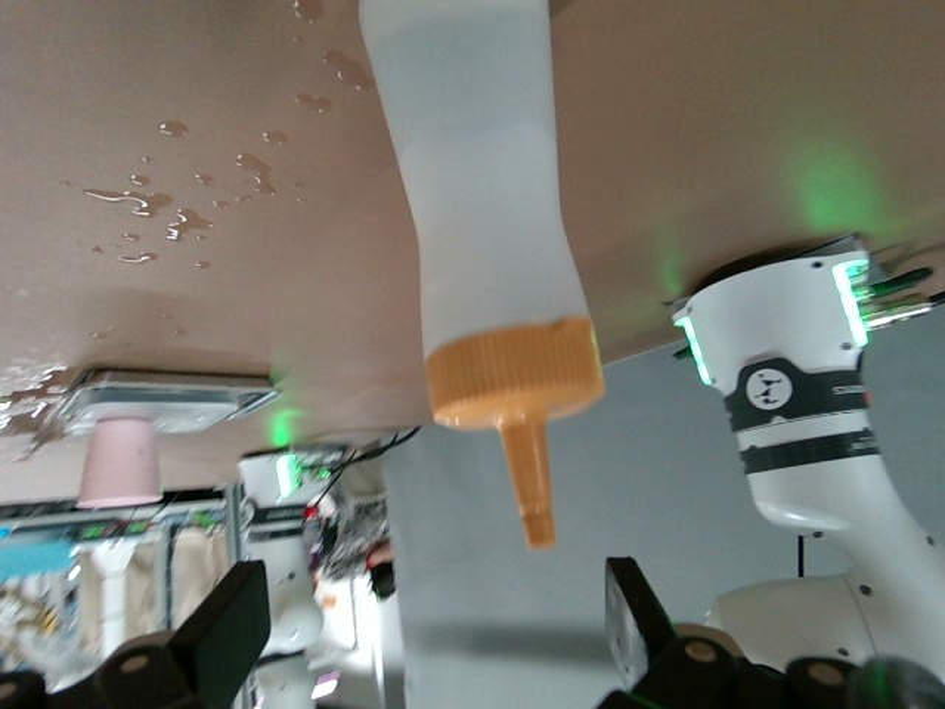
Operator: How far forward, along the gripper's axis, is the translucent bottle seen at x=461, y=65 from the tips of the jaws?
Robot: about 1.2 in
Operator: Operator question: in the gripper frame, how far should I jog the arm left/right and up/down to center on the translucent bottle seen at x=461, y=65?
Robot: right: 0.3 in, then up: 5.8 in
